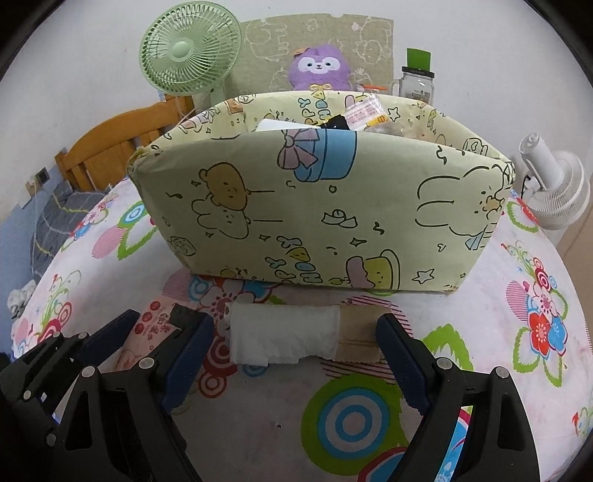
Next: depth of the spot at pixel x=121, y=306 minus depth of the spot at pixel x=176, y=190.
A) 2.0 inches B) 1.0 inches
A
Can you tell me which is farther away, the spot at pixel x=327, y=130 or the spot at pixel x=364, y=126?
A) the spot at pixel x=327, y=130 B) the spot at pixel x=364, y=126
B
So which is further, the spot at pixel x=325, y=146 or the spot at pixel x=353, y=237?
A) the spot at pixel x=353, y=237 B) the spot at pixel x=325, y=146
A
For this image, determine the depth of the spot at pixel x=460, y=189.
A) 1.6 inches B) 5.1 inches C) 9.2 inches D) 2.9 inches
D
Judging from the image, how far is the spot at pixel x=460, y=189 from the spot at pixel x=325, y=146?
A) 2.3 inches B) 9.1 inches C) 4.6 inches D) 18.1 inches
A
